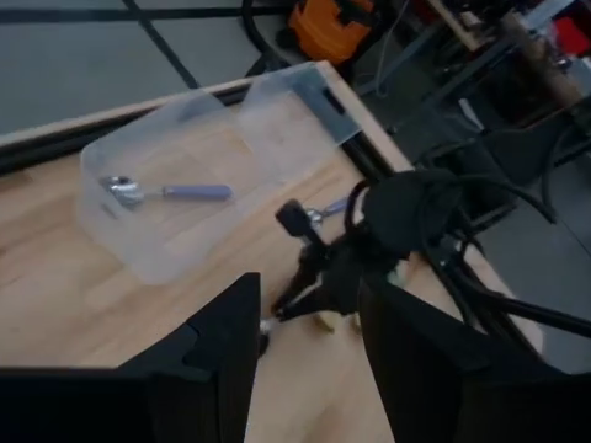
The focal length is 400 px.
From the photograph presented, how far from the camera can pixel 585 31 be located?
123.75 inches

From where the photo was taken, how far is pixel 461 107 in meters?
2.903

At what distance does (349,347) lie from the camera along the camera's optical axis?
515 millimetres

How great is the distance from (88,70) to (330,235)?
56.49 inches

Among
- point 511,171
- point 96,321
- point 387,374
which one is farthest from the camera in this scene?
point 511,171

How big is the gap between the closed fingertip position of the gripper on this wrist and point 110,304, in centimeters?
30.8

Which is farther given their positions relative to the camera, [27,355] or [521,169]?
[521,169]

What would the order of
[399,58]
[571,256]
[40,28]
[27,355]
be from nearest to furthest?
[27,355], [40,28], [399,58], [571,256]

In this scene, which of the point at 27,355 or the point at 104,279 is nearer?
the point at 27,355

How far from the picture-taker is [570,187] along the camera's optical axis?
4.828m

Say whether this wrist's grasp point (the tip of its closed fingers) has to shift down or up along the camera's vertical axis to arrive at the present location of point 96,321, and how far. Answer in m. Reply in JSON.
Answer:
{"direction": "down", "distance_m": 0.069}

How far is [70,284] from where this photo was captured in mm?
343

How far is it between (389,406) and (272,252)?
429 millimetres

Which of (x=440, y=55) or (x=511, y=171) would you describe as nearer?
(x=511, y=171)

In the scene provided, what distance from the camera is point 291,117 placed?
2.243ft

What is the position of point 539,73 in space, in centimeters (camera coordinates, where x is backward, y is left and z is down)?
(-222.1, -133.1, -80.9)

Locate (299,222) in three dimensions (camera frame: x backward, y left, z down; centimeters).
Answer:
(-40.4, -0.4, 0.1)

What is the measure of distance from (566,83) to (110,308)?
2504 millimetres

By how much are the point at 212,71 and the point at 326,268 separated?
187.5 centimetres

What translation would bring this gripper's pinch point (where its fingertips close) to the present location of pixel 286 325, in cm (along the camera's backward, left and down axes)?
(-35.9, 1.7, 10.3)

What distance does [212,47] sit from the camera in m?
2.132

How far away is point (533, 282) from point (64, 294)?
3.474 meters

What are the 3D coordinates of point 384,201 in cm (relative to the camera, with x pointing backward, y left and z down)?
(-32.7, -7.2, -1.6)

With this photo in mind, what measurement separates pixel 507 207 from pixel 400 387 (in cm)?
34.8

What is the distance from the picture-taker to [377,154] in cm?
76.7

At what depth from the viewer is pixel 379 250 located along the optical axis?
0.380m

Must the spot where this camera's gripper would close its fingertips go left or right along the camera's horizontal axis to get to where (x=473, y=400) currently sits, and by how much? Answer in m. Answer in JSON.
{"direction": "right", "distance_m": 0.020}
